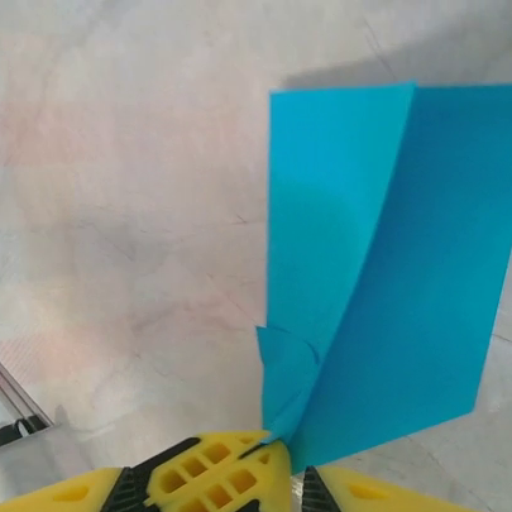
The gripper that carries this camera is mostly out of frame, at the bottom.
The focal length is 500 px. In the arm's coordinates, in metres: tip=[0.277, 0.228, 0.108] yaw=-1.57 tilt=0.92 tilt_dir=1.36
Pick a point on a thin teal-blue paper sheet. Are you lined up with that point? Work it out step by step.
Thin teal-blue paper sheet: pixel (397, 182)
Spot straight below the gripper: (479, 357)
Offset right in the image ≈ -0.031 m
Offset up in the image ≈ 0.052 m
Image right, in the arm's axes = (cos(yaw), sin(yaw)) = (cos(-1.57), sin(-1.57)) = (0.001, -1.000)
Image up, in the arm's axes = (-sin(yaw), cos(yaw)) = (1.000, 0.001)
Move = offset right * image right + offset up * image up = -0.031 * (0.001, -1.000) + 0.052 * (1.000, 0.001) = (0.052, 0.031) m
Goal = tip + move = (0.277, 0.228) + (0.052, 0.031) = (0.329, 0.259) m
Distance to move = sqrt(0.052^2 + 0.031^2) = 0.061 m
Lined up (within 0.02 m)? 0.061 >= 0.02, so no
